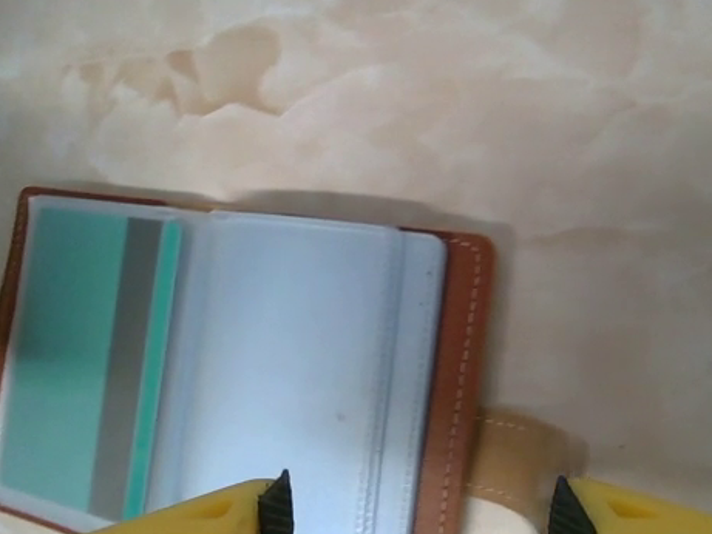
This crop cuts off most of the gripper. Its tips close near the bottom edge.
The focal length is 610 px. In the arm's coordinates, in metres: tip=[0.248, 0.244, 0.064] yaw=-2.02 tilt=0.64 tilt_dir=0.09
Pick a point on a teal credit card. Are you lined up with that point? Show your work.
Teal credit card: pixel (99, 272)
Spot straight below the gripper: (500, 447)
Offset right in the image ≈ -0.114 m
Offset up in the image ≈ 0.045 m
Image right, in the arm's axes = (cos(yaw), sin(yaw)) = (cos(-2.02), sin(-2.02)) = (-0.434, -0.901)
Image up, in the arm's axes = (-sin(yaw), cos(yaw)) = (0.901, -0.434)
Move = offset right · image right + offset up · image up = -0.114 · (-0.434, -0.901) + 0.045 · (0.901, -0.434) = (0.090, 0.083) m
Goal = tip + move = (0.248, 0.244) + (0.090, 0.083) = (0.338, 0.327) m
Distance to move = √(0.090² + 0.083²) = 0.122 m
Lined up (within 0.02 m)? 0.122 ≥ 0.02, so no
